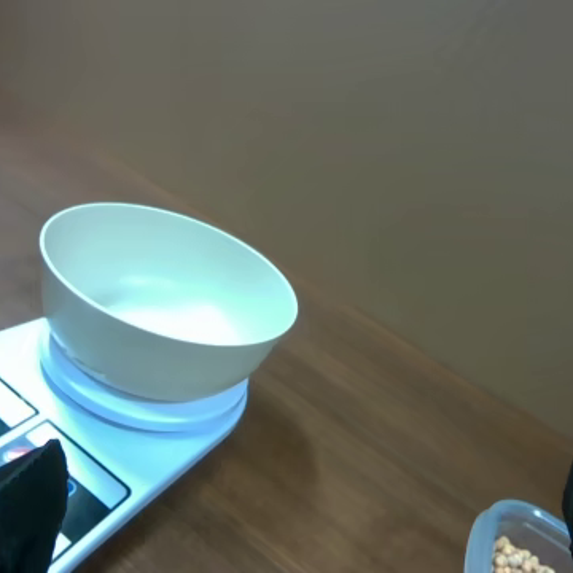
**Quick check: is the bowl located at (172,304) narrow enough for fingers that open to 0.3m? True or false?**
True.

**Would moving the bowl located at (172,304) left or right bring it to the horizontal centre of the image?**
Right.

